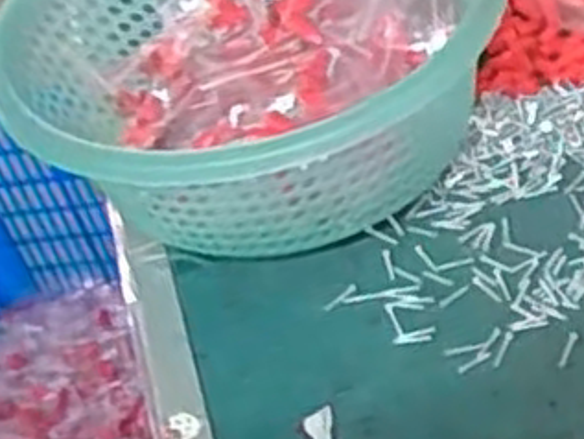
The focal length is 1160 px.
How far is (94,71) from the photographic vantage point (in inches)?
28.77

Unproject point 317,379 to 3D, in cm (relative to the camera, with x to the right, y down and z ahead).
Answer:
(1.3, 8.0, 58.9)

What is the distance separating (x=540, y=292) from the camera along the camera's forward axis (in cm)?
59.9

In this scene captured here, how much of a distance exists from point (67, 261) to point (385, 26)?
121.3 centimetres

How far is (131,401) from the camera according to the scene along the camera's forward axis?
1584 millimetres

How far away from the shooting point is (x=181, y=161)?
0.560 metres

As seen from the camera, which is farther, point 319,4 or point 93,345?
point 93,345

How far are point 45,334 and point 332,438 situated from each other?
4.035ft

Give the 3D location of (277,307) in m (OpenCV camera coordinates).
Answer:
(-0.007, 0.047, 0.635)

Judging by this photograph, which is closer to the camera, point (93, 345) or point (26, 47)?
point (26, 47)

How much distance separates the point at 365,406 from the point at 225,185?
0.415 ft

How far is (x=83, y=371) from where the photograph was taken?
1624mm

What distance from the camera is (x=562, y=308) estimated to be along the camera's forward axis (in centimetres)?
58.9

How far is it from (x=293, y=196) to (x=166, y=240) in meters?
0.098

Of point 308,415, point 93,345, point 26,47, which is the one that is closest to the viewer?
point 308,415

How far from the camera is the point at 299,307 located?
0.632 meters

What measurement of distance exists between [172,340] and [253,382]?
0.172 feet

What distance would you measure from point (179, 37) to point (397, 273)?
0.692 feet

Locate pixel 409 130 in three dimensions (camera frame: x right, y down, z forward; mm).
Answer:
(58, -44, 574)

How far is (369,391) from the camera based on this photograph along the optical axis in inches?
22.77

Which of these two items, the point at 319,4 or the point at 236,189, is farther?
the point at 319,4

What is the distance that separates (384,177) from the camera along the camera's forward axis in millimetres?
607

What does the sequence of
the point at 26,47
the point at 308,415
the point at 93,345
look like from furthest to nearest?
the point at 93,345 > the point at 26,47 > the point at 308,415
